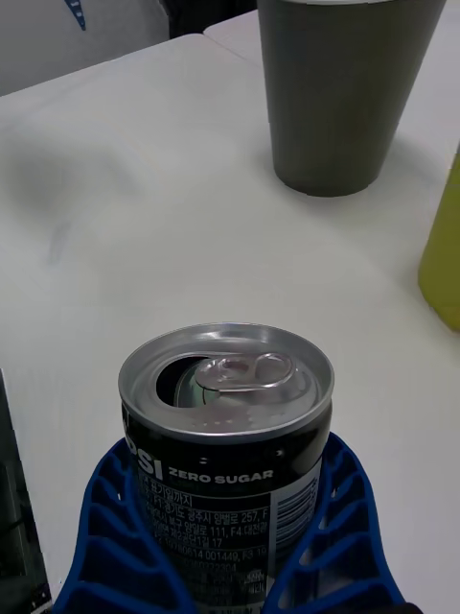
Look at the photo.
Report the depth value at the point at (324,7). No need to be exact. Spell it out.
Answer: Thirty-three centimetres
dist the point at (19,42) to the point at (324,7)? No need to be exact. Spell it out.
Answer: One hundred forty-five centimetres
What's the distance from my viewpoint to the point at (19,42)? No need to be exact. Spell it out.
Answer: One hundred thirty-two centimetres
Checking: how far is the point at (251,97) from the point at (38,545)? No need to be exact. Spell it out.
Answer: Seventy-three centimetres
Quick check: how far is the point at (265,121) from the point at (315,277)? No need to be exact. Spell it out.
Answer: Thirty-five centimetres
